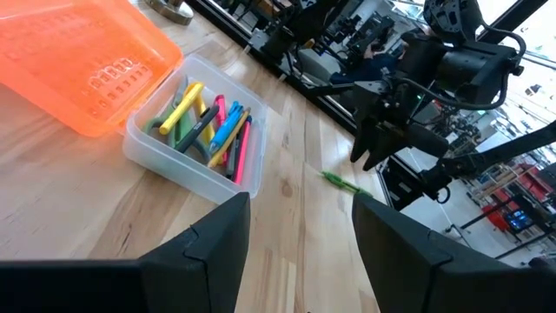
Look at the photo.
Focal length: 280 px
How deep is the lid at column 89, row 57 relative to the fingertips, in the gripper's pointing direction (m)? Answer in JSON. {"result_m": 0.213}
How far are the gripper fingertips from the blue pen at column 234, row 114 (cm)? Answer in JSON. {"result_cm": 28.3}
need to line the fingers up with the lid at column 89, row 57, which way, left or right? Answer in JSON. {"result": "left"}
